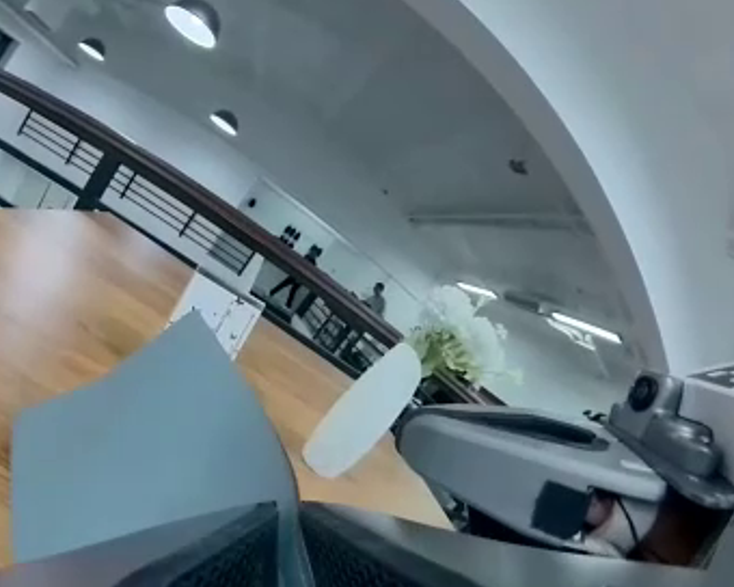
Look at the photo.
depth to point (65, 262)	36.2 cm
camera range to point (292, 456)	37.9 cm
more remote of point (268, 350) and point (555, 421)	point (268, 350)
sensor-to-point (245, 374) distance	51.0 cm
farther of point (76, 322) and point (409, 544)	point (76, 322)
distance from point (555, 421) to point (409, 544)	11.9 cm
